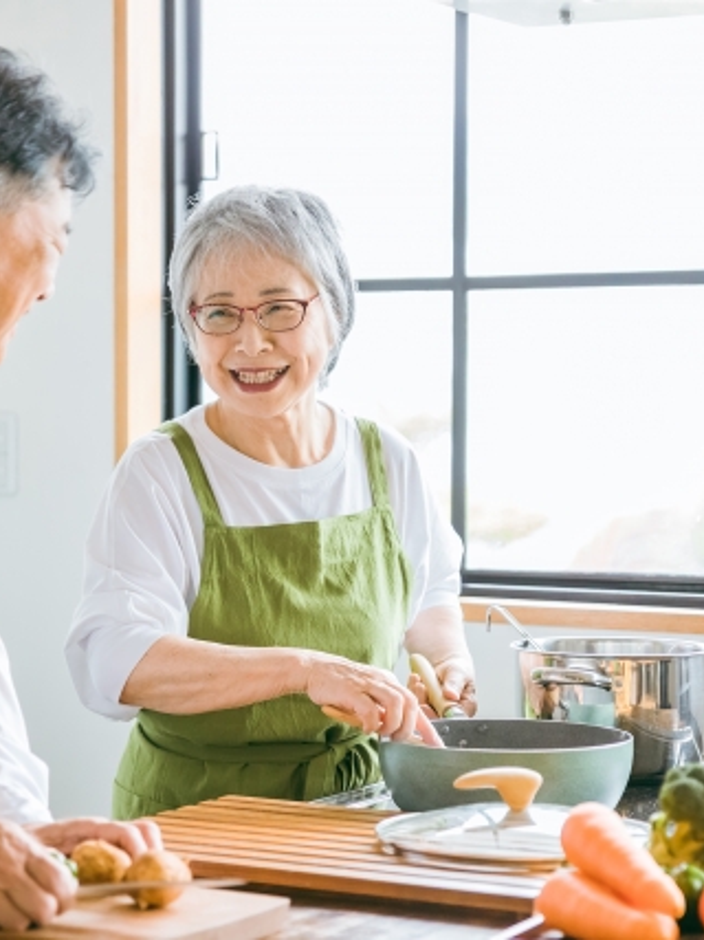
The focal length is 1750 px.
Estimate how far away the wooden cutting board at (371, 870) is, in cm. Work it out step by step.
Edges: (160, 829), (550, 873)
Real size ~ 35.7 cm
Size in pixels = sqrt((550 - 160)**2 + (873 - 829)**2) = 392 px
Distance = focal length * real size / size in pixels = 1750 * 35.7 / 392 = 159.4 cm
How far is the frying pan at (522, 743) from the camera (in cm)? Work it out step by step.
Edges: (380, 766), (632, 762)
Real size ~ 25.1 cm
Size in pixels = sqrt((632 - 380)**2 + (766 - 762)**2) = 252 px
Distance = focal length * real size / size in pixels = 1750 * 25.1 / 252 = 174.3 cm
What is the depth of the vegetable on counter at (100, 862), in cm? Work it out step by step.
Edges: (71, 859), (131, 859)
Real size ~ 4.7 cm
Size in pixels = 131 - 71 = 60 px
Distance = focal length * real size / size in pixels = 1750 * 4.7 / 60 = 137.1 cm
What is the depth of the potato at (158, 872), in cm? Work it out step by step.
Edges: (124, 878), (191, 878)
Real size ~ 5.2 cm
Size in pixels = 191 - 124 = 67 px
Distance = focal length * real size / size in pixels = 1750 * 5.2 / 67 = 135.8 cm
